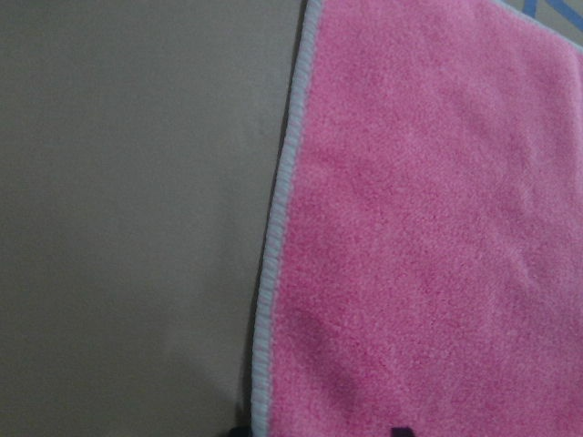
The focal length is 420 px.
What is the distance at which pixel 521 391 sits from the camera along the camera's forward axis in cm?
21.2

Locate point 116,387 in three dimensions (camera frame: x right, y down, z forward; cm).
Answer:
(-5.8, 5.6, 14.1)

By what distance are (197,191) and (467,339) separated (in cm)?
14.3

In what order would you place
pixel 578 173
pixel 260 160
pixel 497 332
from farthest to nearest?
1. pixel 578 173
2. pixel 497 332
3. pixel 260 160

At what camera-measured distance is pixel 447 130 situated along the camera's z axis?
0.680 feet

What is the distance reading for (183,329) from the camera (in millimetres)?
151

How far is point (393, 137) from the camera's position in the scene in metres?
0.194

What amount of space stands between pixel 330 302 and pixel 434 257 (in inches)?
2.29

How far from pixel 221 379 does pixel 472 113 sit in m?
0.173

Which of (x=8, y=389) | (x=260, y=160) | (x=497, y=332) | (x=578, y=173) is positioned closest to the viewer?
(x=8, y=389)

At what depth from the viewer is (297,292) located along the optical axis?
0.168m

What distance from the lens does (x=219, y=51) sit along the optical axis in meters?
0.166

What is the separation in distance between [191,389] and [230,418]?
1.9 centimetres

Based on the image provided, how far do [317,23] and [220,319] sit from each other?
13.1cm

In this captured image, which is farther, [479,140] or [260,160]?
[479,140]

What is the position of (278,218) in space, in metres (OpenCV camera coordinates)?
(-0.005, -0.001, 0.169)

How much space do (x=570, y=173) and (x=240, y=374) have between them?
215 millimetres

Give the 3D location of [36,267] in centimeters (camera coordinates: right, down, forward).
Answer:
(-8.1, 1.5, 13.4)

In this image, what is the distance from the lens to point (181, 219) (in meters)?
0.154

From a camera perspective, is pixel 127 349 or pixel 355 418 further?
pixel 355 418

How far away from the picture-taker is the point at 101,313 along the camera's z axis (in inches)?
5.54

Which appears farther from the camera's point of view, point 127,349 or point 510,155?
point 510,155

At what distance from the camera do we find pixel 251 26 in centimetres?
17.3
